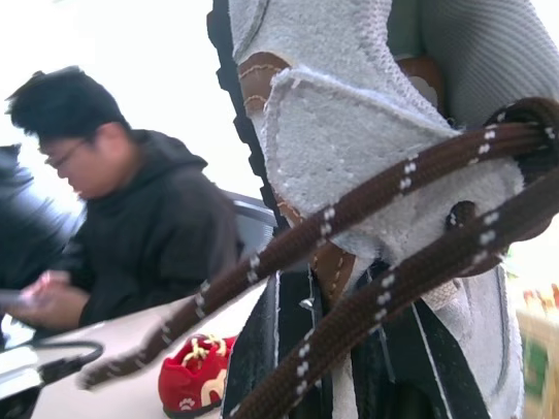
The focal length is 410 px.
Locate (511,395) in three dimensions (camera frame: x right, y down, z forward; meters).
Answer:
(0.067, 0.054, 0.113)

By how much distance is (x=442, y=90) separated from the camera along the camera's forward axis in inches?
3.76

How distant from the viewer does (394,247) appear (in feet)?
0.232

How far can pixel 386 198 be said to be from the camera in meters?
0.062

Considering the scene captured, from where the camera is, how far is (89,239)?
88.7cm

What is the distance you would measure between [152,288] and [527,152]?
88.8cm

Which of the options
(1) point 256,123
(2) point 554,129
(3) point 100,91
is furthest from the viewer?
(3) point 100,91

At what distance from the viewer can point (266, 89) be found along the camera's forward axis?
8.6 cm

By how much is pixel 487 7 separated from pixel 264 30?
4.8 centimetres

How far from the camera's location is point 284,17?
80 mm

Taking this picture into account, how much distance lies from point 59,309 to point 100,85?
47.0 centimetres

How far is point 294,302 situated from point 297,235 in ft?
0.036

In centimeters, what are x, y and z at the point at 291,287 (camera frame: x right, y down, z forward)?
(0.2, 1.3, 6.9)

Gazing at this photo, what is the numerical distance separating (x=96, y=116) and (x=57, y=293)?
1.238 ft

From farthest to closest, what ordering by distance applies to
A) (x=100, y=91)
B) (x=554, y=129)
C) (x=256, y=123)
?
(x=100, y=91) > (x=256, y=123) > (x=554, y=129)

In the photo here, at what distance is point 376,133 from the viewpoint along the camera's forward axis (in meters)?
0.068

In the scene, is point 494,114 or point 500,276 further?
point 500,276

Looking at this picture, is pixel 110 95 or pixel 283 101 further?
pixel 110 95

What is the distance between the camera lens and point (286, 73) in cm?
7.2

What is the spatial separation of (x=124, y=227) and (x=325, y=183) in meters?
0.859

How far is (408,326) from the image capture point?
62mm

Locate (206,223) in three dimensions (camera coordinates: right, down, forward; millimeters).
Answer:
(-156, 30, 872)

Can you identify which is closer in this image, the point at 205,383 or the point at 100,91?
the point at 205,383
